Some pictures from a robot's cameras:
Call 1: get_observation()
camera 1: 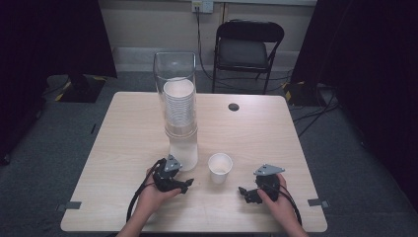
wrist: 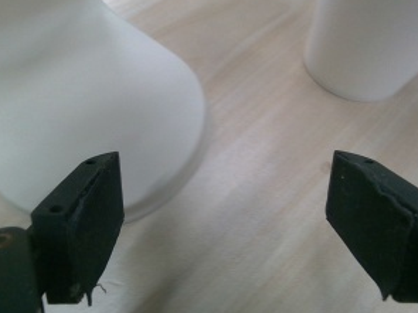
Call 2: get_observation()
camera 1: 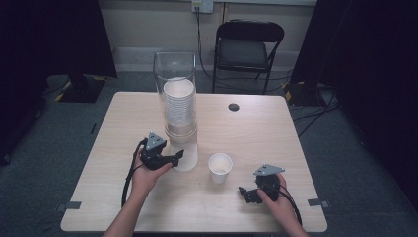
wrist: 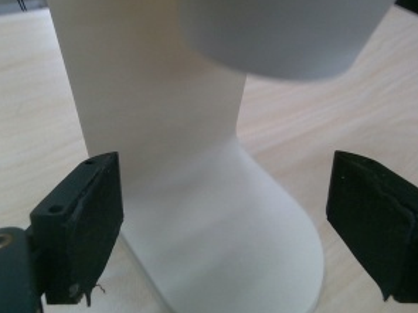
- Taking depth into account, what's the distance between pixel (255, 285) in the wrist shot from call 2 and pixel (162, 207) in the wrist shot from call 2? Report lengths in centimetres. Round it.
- approx 7 cm
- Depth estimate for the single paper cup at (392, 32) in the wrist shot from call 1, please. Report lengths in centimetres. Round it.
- That's 13 cm.
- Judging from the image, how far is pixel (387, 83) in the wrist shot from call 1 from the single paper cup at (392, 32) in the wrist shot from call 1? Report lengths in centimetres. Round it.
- 3 cm
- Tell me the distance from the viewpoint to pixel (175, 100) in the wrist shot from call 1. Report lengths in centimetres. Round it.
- It's roughly 15 cm from the lens.
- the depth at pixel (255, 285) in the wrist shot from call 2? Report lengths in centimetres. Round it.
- 17 cm.
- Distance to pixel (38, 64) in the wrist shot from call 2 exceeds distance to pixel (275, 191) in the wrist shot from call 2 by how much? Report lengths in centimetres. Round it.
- Roughly 8 cm farther from the camera.
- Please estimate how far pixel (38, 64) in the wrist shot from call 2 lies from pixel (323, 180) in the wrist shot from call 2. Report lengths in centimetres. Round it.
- Close to 28 cm.
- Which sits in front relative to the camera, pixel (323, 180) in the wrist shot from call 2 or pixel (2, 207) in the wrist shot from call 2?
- Pixel (2, 207) in the wrist shot from call 2 sits closer.
